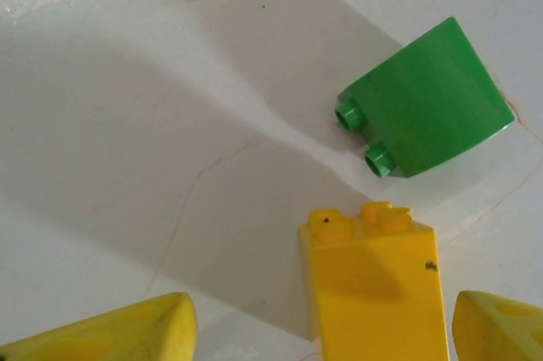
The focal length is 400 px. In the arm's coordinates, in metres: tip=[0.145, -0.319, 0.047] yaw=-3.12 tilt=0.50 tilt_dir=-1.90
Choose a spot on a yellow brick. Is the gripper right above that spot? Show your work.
Yellow brick: pixel (372, 276)
Where the gripper would land: (324, 311)
Error right in the image: about 0.011 m
Error up in the image: about 0.008 m
Image right, in the arm's axes = (cos(yaw), sin(yaw)) = (cos(-3.12), sin(-3.12)) = (-1.000, -0.022)
Image up, in the arm's axes = (-sin(yaw), cos(yaw)) = (0.022, -1.000)
Move = error right * image right + error up * image up = 0.011 * (-1.000, -0.022) + 0.008 * (0.022, -1.000) = (-0.011, -0.008) m
Target = tip + move = (0.145, -0.319) + (-0.011, -0.008) = (0.134, -0.327) m
Length of the move = sqrt((-0.011)^2 + (-0.008)^2) = 0.014 m
Lined up (within 0.02 m)? 0.014 < 0.02, so yes
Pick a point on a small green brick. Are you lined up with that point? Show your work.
Small green brick: pixel (430, 103)
Where the gripper would land: (324, 311)
Error right in the image: about 0.028 m
Error up in the image: about 0.050 m
Image right, in the arm's axes = (cos(yaw), sin(yaw)) = (cos(-3.12), sin(-3.12)) = (-1.000, -0.022)
Image up, in the arm's axes = (-sin(yaw), cos(yaw)) = (0.022, -1.000)
Move = error right * image right + error up * image up = 0.028 * (-1.000, -0.022) + 0.050 * (0.022, -1.000) = (-0.027, -0.051) m
Target = tip + move = (0.145, -0.319) + (-0.027, -0.051) = (0.118, -0.370) m
Length of the move = sqrt((-0.027)^2 + (-0.051)^2) = 0.058 m
Lined up (within 0.02 m)? 0.058 >= 0.02, so no
